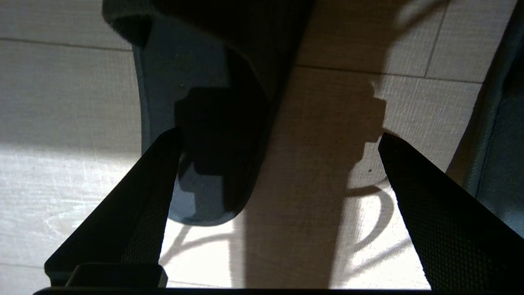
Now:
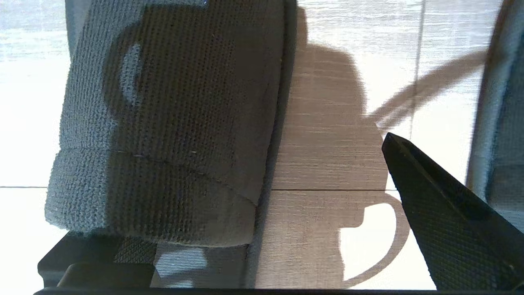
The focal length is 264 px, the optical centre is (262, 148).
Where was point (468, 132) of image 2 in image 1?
[504, 17]
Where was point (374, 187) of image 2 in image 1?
[395, 69]
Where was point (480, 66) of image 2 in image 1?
out of view
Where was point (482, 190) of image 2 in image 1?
[501, 80]
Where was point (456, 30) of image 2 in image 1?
out of view
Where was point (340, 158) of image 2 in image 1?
[366, 36]
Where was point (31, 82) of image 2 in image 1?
out of view
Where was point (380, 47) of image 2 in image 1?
out of view
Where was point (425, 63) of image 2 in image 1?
out of view
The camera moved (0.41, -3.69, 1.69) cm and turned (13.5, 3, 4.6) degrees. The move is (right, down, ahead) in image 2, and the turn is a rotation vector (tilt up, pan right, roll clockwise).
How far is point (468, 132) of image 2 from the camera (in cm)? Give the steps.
Same point in image 1: (504, 17)
Lens distortion: small
With the camera's turn undone = (504, 17) rotated by (-13.5, -3, -4.6) degrees = (453, 76)
Disparity in y = 76 - 132 = -56 px
Pixels from centre = 76 - 148 = -72 px
Depth = (focal length × move down - pixels from centre × move ahead) / disparity = (264 × (-3.69) - (-72) × 1.69) / (-56) = (-974.16 - (-121.68)) / (-56) = -852.48 / (-56) = 15.2 cm
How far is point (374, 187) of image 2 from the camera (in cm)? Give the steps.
Same point in image 1: (395, 69)
Lens distortion: small
With the camera's turn undone = (395, 69) rotated by (-13.5, -3, -4.6) degrees = (369, 125)
Disparity in y = 125 - 187 = -62 px
Pixels from centre = 125 - 148 = -23 px
Depth = (focal length × move down - pixels from centre × move ahead) / disparity = (264 × (-3.69) - (-23) × 1.69) / (-62) = (-974.16 - (-38.87)) / (-62) = -935.29 / (-62) = 15.1 cm
